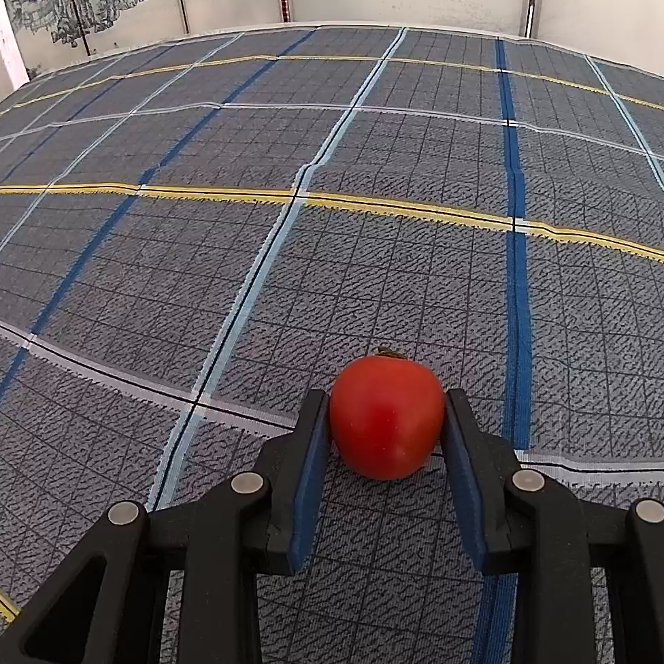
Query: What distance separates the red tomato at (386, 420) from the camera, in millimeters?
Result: Roughly 101 mm.
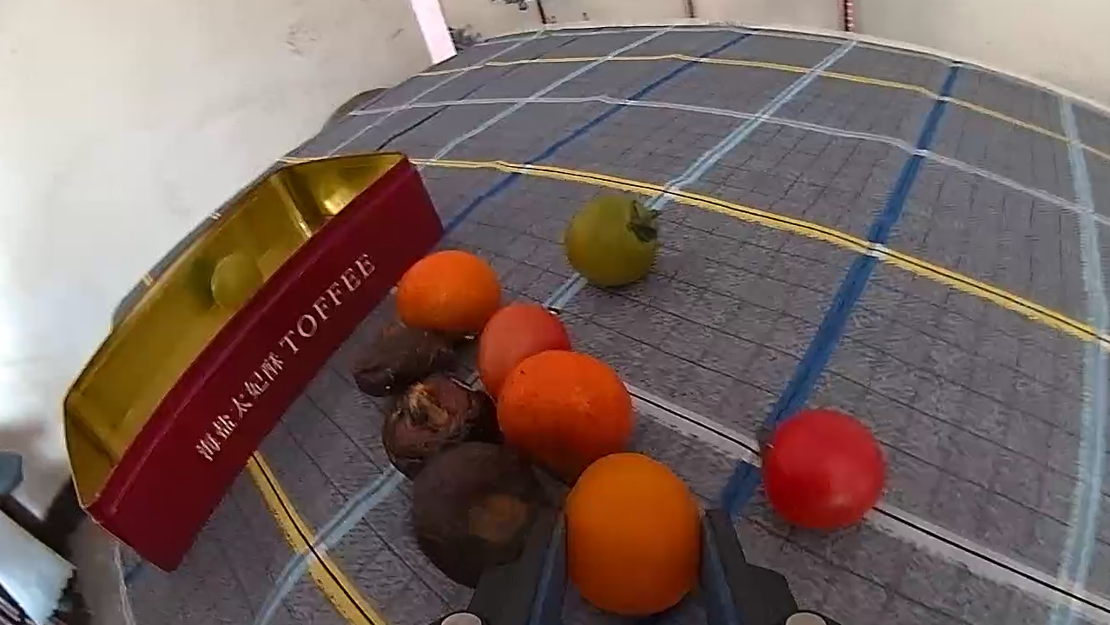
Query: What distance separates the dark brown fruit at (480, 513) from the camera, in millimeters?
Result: Roughly 132 mm.
